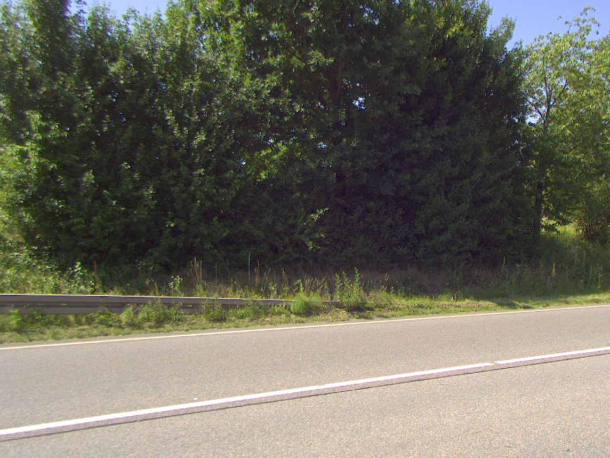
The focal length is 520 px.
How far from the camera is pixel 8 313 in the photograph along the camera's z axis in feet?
28.2

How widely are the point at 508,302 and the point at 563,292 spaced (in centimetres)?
332

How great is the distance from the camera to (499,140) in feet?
56.9

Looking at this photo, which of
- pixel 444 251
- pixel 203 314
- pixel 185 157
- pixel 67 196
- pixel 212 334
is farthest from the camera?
pixel 444 251

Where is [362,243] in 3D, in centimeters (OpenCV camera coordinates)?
(173, 40, 1538)

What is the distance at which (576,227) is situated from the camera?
23071 mm

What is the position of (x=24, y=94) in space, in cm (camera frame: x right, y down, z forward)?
(-591, -273, 1213)

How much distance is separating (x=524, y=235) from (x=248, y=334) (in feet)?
45.3

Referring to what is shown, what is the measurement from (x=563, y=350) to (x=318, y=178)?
9040mm

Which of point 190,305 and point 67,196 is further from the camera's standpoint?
point 67,196

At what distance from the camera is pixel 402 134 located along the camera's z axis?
609 inches

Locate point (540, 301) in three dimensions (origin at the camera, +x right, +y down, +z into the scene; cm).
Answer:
(615, 182, 1301)

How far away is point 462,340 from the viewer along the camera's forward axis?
302 inches

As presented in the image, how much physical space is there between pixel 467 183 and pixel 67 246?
11185mm

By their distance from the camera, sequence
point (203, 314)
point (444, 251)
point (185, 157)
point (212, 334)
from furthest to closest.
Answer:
point (444, 251) → point (185, 157) → point (203, 314) → point (212, 334)

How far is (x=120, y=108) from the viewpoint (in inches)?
506

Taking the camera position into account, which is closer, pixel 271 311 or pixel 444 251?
pixel 271 311

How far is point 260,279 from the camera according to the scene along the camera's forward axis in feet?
43.5

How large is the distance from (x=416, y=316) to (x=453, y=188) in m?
6.60

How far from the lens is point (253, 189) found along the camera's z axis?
14514 mm

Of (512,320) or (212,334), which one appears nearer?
(212,334)

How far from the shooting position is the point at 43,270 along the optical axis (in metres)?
11.9

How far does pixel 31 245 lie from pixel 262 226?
527 cm
